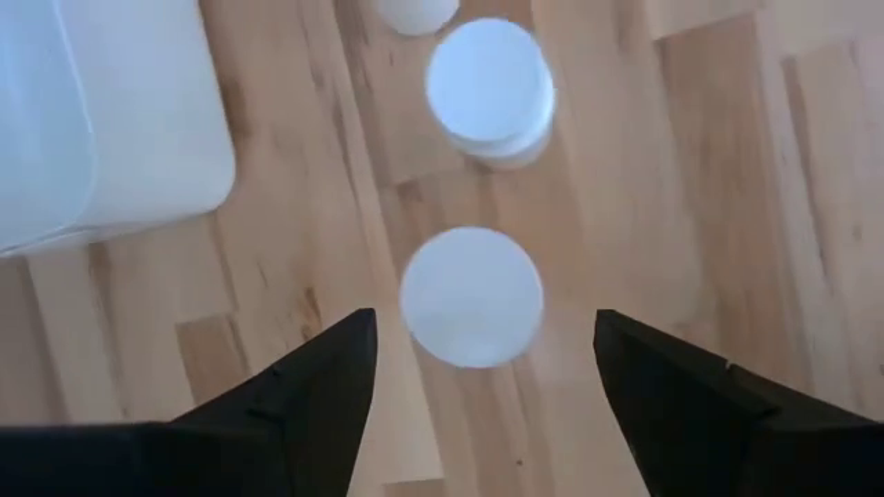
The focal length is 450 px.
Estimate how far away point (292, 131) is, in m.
0.22
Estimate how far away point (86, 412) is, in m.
0.26
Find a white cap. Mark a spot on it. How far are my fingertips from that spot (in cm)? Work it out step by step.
Where the fingertips would meet: pixel (492, 326), depth ≈ 10.9 cm
White cap: pixel (471, 291), depth ≈ 14.2 cm
Forward = object depth - fingertip depth = 14.2 - 10.9 = 3.3 cm
Right of the fingertips ≈ -0.3 cm
Down from the fingertips ≈ -0.5 cm
Straight-line distance = √(forward² + right² + down²) = √(3.3² + (-0.3)² + (-0.5)²) = 3.4 cm
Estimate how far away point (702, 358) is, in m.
0.08
